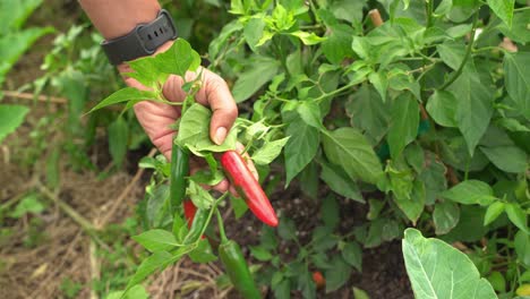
- real distance the red chili pepper located at [248, 187] to the green leaf located at [472, 107] (inches): 9.2
- the spot at [210, 142] depth from viewpoint (inches): 34.2
- the green chili pepper located at [178, 176] depth (inches): 34.9
- depth of the green leaf located at [472, 107] (inches): 36.7
- the red chili pepper located at [248, 187] depth (inches): 33.7
